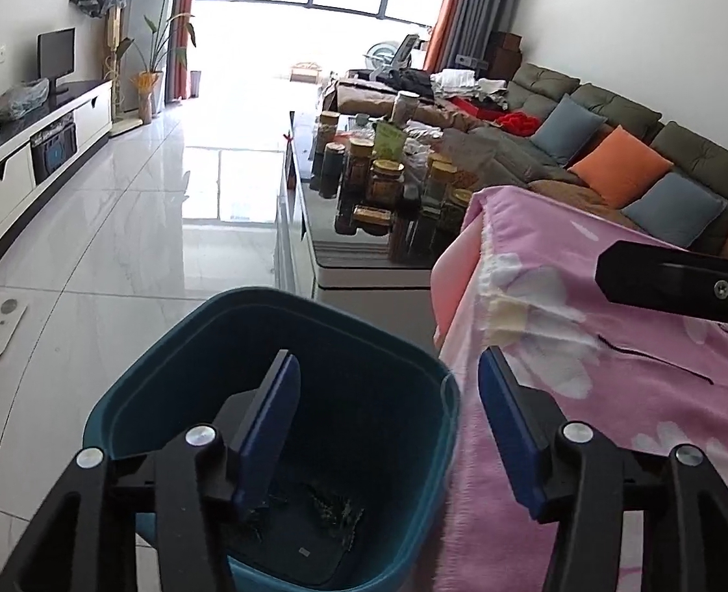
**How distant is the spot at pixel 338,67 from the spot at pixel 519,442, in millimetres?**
around 4449 millimetres

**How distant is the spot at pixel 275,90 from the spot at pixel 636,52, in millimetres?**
around 3232 millimetres

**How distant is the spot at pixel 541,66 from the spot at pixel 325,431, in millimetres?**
around 3195 millimetres

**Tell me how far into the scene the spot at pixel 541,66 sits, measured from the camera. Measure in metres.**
around 2.497 metres

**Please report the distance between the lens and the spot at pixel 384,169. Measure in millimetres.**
around 978 millimetres

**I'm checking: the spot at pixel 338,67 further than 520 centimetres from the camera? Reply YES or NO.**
NO

